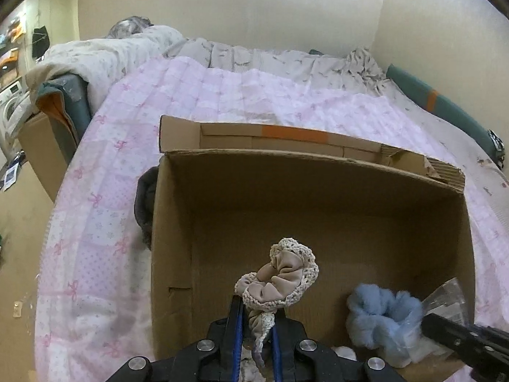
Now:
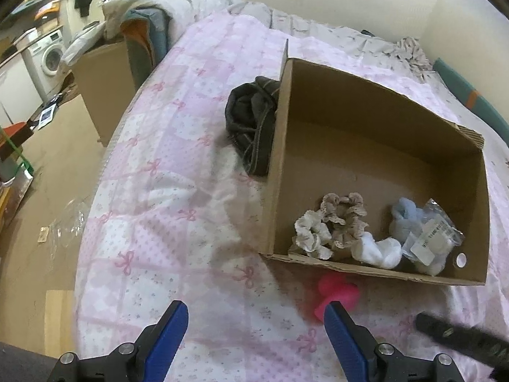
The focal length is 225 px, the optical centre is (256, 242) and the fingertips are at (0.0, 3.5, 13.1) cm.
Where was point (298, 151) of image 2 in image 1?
[221, 255]
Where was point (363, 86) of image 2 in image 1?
[280, 161]
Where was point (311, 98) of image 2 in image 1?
[218, 185]
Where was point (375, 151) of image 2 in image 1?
[321, 227]
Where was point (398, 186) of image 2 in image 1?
[356, 266]
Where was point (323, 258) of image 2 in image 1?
out of view
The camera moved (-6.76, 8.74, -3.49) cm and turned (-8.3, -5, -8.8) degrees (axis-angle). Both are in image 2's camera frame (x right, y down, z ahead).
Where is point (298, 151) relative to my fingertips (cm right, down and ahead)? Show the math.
Match in image 1: (221, 255)
Lens distortion: too large to triangulate
Depth by eye ~ 25.3 cm
Right of the camera ~ 5.1 cm
Down from the camera ~ -11.1 cm
Offset = (right, down, depth) - fingertips = (5.1, -11.1, 25.3) - (0.0, 3.5, 13.1) = (5.1, -14.6, 12.2) cm
Between the fingers? no
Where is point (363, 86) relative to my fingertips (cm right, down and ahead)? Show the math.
Match in image 1: (280, 161)
Lens distortion: too large to triangulate
Depth by eye ~ 16.3 cm
Right of the camera ~ 10.6 cm
Down from the camera ~ -15.3 cm
Offset = (right, down, depth) - fingertips = (10.6, -15.3, 16.3) - (0.0, 3.5, 13.1) = (10.6, -18.8, 3.2) cm
Between the fingers? no
